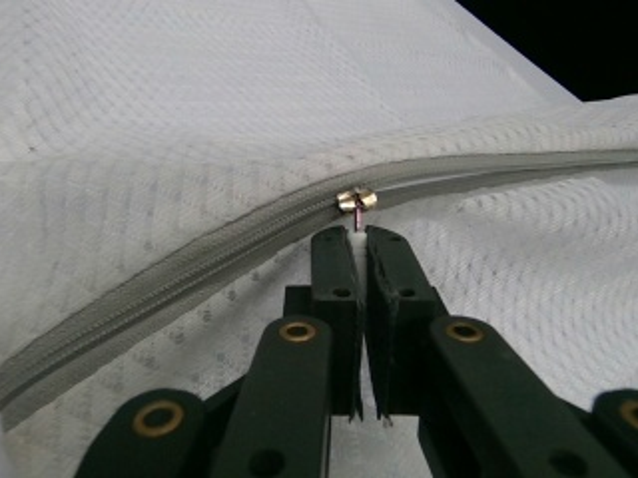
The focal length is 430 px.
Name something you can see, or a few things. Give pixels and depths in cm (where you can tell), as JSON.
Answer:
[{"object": "bag", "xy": [188, 120], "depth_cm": 18.2}, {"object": "zipper", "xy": [188, 269]}]

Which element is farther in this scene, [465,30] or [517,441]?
[465,30]

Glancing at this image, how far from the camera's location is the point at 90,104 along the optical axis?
169 millimetres

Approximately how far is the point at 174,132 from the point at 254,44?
0.106 meters

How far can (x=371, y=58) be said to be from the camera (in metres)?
0.298

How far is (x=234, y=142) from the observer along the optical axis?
0.593ft

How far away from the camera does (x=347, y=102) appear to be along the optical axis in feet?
0.795

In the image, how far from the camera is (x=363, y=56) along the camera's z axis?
0.295 meters

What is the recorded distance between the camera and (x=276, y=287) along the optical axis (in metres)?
0.118

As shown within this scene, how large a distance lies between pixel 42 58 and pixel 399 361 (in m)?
0.188

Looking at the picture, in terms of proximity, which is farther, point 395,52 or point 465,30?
point 465,30

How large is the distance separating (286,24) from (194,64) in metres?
0.101

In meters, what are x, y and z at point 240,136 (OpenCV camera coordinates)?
(-0.034, -0.044, 0.186)

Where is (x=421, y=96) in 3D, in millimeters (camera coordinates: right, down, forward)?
(67, -93, 283)

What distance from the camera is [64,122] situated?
15.7 centimetres

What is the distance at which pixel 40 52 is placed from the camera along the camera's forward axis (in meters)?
0.177

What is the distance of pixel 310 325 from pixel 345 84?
21.4cm

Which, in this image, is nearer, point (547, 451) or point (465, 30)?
point (547, 451)
